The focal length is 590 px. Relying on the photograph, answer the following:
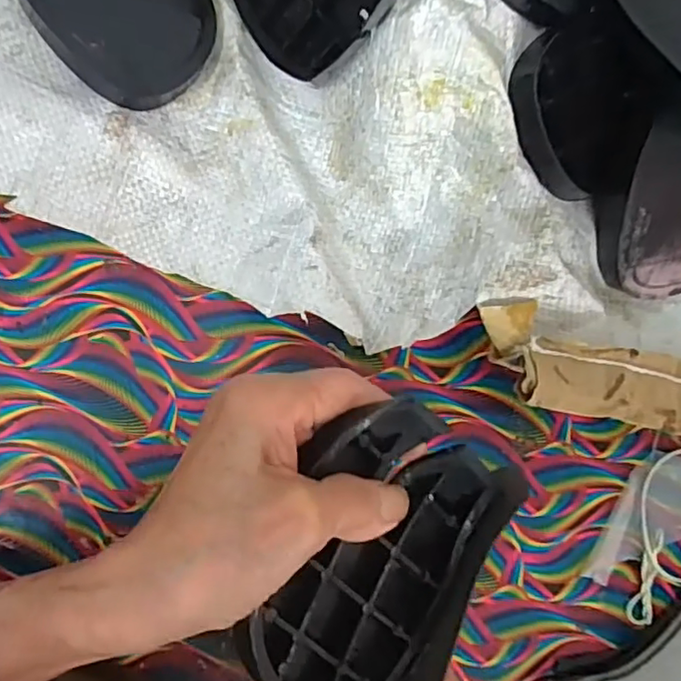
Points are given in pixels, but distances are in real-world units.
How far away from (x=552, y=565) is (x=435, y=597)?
4.55 inches

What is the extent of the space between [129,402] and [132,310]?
0.154 ft

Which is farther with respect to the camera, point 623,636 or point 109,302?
point 623,636

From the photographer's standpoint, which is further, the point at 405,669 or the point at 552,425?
the point at 552,425

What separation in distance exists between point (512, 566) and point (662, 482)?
0.103m

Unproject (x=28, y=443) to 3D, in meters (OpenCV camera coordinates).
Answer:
(-0.152, 0.050, 0.269)

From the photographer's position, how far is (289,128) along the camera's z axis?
0.327 m

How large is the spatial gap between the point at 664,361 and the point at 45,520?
32.3cm

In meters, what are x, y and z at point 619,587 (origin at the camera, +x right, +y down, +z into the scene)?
(0.148, 0.135, 0.346)

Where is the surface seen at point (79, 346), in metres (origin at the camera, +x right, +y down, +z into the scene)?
(-0.131, 0.003, 0.282)

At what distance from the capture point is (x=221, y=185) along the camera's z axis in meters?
0.307

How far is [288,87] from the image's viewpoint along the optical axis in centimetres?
33.2

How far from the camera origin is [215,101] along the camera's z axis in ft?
1.040

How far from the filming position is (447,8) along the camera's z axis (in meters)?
0.274

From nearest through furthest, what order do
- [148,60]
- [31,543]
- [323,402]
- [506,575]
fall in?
[323,402] → [31,543] → [148,60] → [506,575]

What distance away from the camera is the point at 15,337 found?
27.3 centimetres

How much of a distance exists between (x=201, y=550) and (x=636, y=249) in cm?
27.1

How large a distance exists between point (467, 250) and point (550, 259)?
1.53 inches

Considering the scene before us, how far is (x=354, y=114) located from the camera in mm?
308

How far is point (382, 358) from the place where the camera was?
32.3 centimetres

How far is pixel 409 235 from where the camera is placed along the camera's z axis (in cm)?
32.0

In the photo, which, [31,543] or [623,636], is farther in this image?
[623,636]

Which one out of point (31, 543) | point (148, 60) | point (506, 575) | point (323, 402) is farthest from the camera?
point (506, 575)
